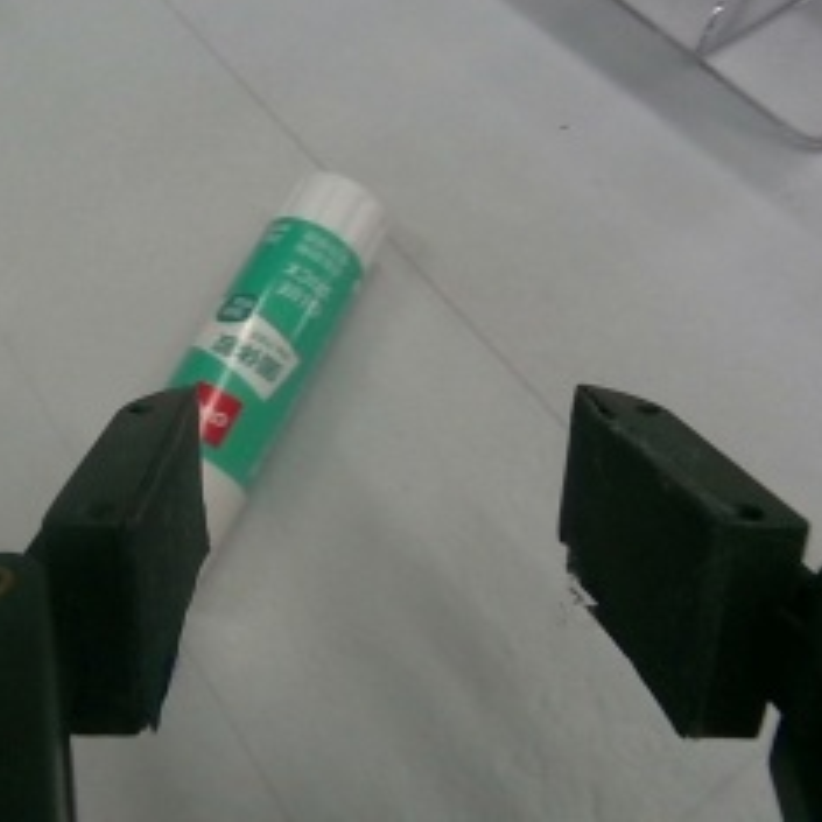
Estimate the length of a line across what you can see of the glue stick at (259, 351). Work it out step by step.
True size ≈ 2.3 cm
Endpoints: (208, 324), (306, 377)
Apparent size = √((306 - 208)² + (377 - 324)²) = 111 px
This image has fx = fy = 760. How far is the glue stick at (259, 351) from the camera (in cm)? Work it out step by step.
Depth = focal length × true size / apparent size = 760 × 2.3 / 111 = 15.7 cm
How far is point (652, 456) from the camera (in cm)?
8.1
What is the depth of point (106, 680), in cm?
7.3
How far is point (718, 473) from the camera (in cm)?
7.7
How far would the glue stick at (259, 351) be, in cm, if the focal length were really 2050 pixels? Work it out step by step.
Depth = focal length × true size / apparent size = 2050 × 2.3 / 111 = 42.5 cm
